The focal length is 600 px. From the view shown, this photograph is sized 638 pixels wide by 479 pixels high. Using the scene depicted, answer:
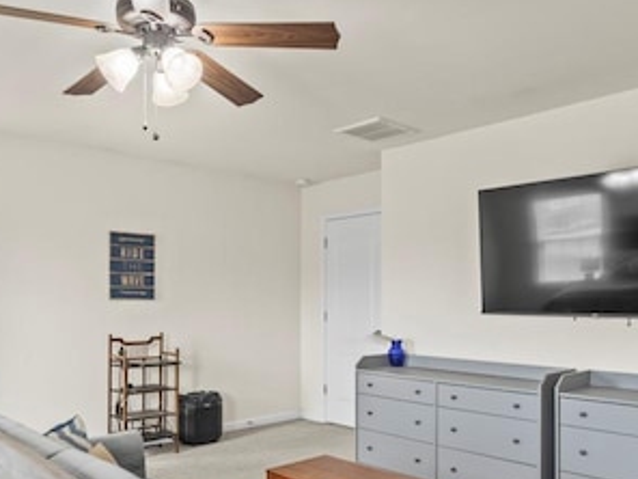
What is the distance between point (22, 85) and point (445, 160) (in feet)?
9.59

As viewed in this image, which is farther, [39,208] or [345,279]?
[345,279]

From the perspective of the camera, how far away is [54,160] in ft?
15.7

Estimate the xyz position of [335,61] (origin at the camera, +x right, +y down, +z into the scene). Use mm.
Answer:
(78, -912, 3312)

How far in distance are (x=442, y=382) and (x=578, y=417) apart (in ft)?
2.91

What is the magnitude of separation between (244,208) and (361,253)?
48.8 inches

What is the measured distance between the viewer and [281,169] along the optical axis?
5.83 m

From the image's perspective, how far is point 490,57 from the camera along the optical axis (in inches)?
130

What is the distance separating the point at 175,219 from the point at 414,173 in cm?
217

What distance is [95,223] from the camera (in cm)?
497

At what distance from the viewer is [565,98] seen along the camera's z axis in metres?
3.91

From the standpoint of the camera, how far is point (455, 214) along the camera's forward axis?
4.60 m

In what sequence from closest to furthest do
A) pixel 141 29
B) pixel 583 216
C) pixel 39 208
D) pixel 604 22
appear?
1. pixel 141 29
2. pixel 604 22
3. pixel 583 216
4. pixel 39 208

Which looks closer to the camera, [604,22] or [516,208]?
[604,22]

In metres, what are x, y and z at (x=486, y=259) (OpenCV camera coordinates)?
(1.15, 0.16, 4.25)

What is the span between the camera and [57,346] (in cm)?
466

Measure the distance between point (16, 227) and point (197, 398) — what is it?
6.62ft

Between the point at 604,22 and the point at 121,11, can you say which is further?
the point at 604,22

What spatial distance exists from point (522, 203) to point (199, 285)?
300 centimetres

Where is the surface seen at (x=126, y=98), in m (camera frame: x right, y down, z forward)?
(-1.21, -0.86, 3.85)

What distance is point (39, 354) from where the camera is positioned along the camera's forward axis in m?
4.56

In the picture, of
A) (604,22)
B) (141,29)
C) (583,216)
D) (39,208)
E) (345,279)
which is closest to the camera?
(141,29)

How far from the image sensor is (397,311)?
4922mm
